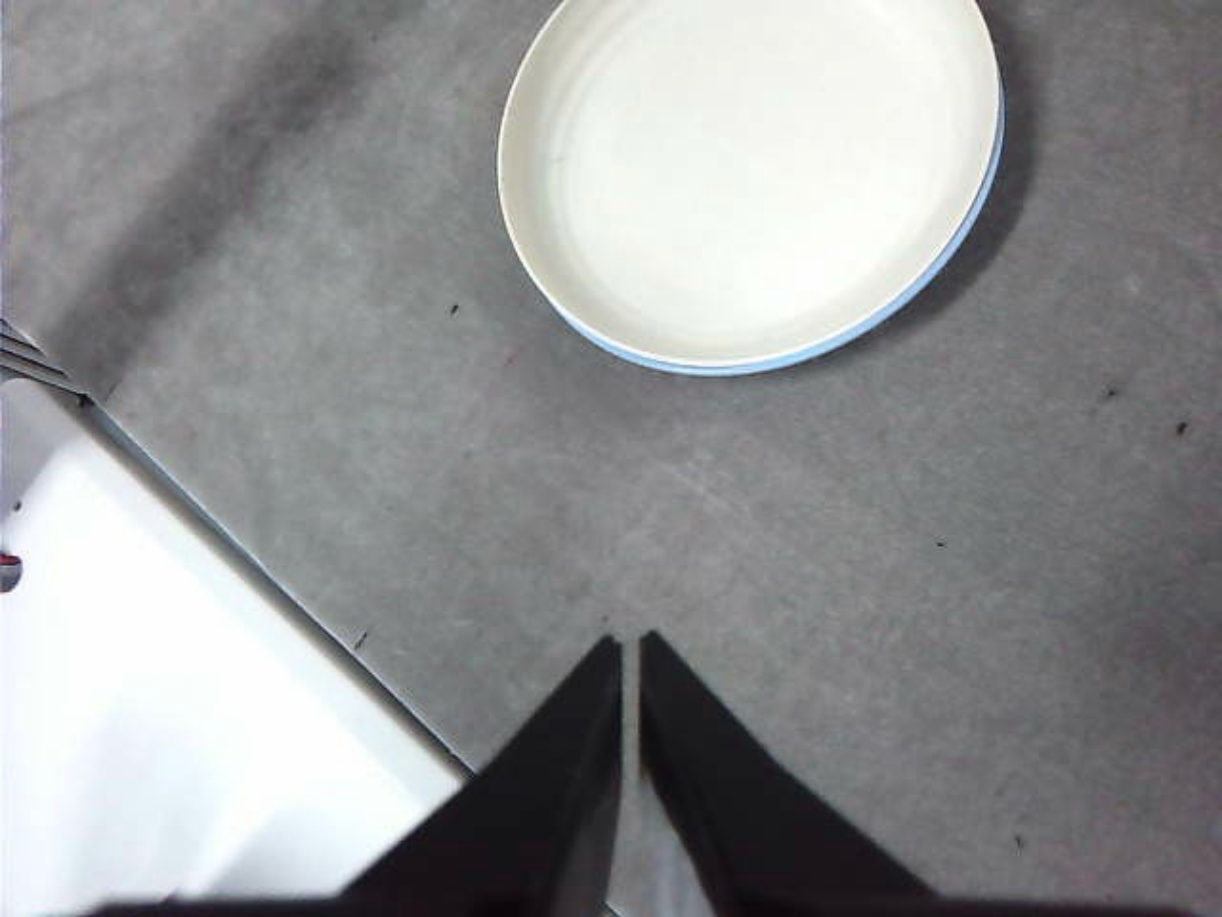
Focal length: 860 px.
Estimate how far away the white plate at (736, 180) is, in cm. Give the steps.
Real span ≈ 20.0 cm
Opposite edges: (501, 187), (988, 187)
Span in pixels = 988 - 501 = 487 px
Distance from the camera = focal length * real span / span in pixels = 860 * 20.0 / 487 = 35.3 cm
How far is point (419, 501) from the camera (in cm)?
38.9
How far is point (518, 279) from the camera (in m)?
0.404
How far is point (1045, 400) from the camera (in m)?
0.309
